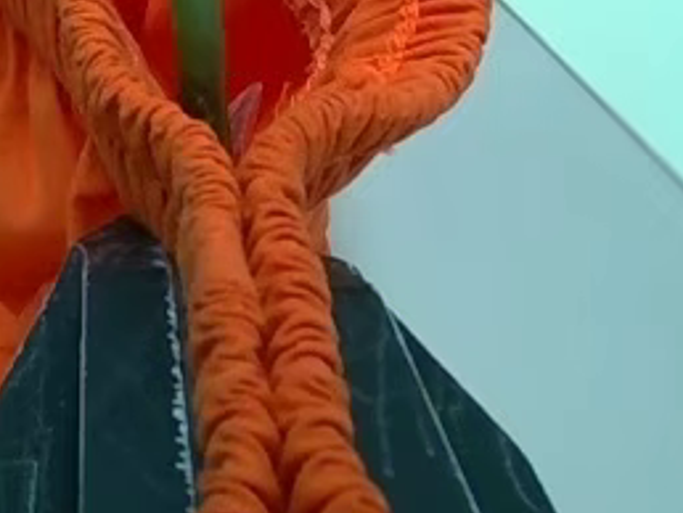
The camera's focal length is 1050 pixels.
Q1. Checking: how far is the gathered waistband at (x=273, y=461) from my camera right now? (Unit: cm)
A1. That's 6.3 centimeters.

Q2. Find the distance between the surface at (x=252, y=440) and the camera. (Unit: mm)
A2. Its depth is about 63 millimeters.

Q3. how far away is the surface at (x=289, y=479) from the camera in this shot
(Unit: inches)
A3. 2.5 inches.

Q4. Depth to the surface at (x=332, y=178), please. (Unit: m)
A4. Close to 0.085 meters.

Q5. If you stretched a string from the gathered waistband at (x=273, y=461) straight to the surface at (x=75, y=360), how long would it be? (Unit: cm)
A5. 1.4 centimeters or so.

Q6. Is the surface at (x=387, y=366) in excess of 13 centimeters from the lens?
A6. No.

